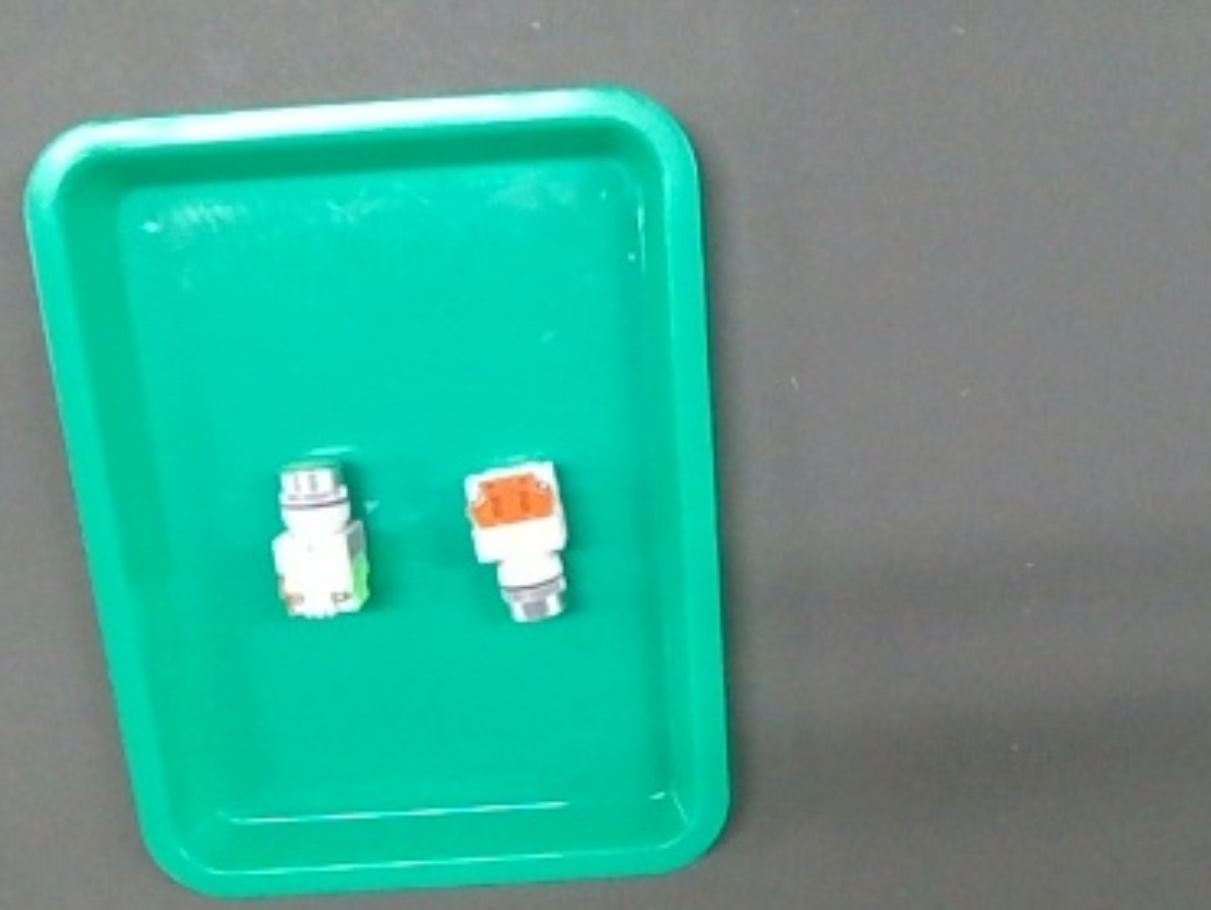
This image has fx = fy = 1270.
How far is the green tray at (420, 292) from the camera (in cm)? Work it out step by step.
Physical span: about 32.9 cm
Opposite edges: (356, 106), (405, 883)
Apparent span = sqrt((405 - 356)^2 + (883 - 106)^2) = 779 px
Depth = focal length * physical span / apparent span = 1270 * 32.9 / 779 = 53.6 cm
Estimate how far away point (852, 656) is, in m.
0.573
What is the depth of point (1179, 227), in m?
0.522
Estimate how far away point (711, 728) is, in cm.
55.3
